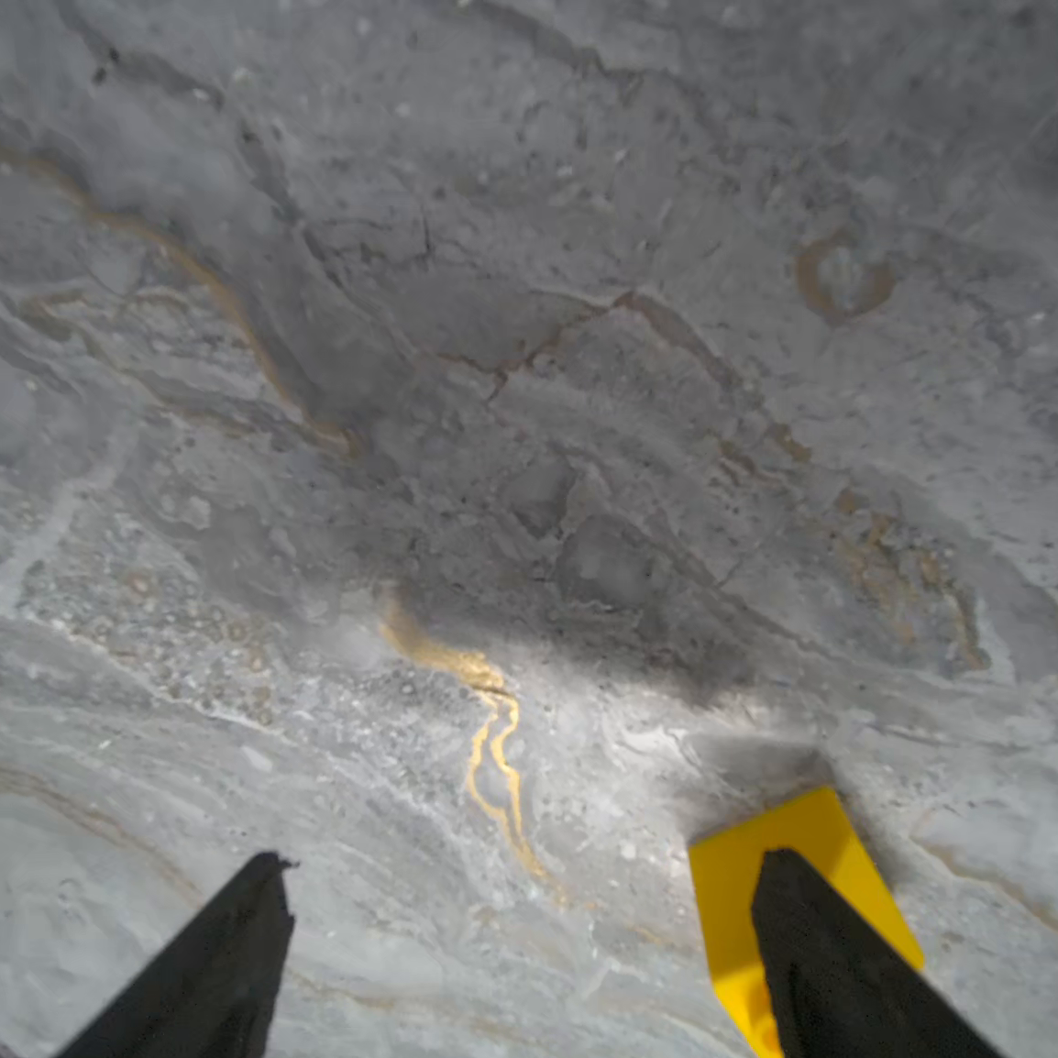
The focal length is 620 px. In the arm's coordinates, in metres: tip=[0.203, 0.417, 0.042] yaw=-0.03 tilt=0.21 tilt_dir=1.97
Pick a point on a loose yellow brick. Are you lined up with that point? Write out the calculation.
Loose yellow brick: pixel (800, 829)
Where the gripper would land: (547, 761)
Offset right in the image ≈ 0.048 m
Offset up in the image ≈ -0.007 m
Image right, in the arm's axes = (cos(yaw), sin(yaw)) = (cos(-0.03), sin(-0.03)) = (1.000, -0.030)
Image up, in the arm's axes = (-sin(yaw), cos(yaw)) = (0.030, 1.000)
Move = offset right * image right + offset up * image up = 0.048 * (1.000, -0.030) + (-0.007) * (0.030, 1.000) = (0.048, -0.008) m
Target = tip + move = (0.203, 0.417) + (0.048, -0.008) = (0.251, 0.409) m
Distance to move = sqrt(0.048^2 + (-0.008)^2) = 0.049 m
Lined up (within 0.02 m)? 0.049 >= 0.02, so no
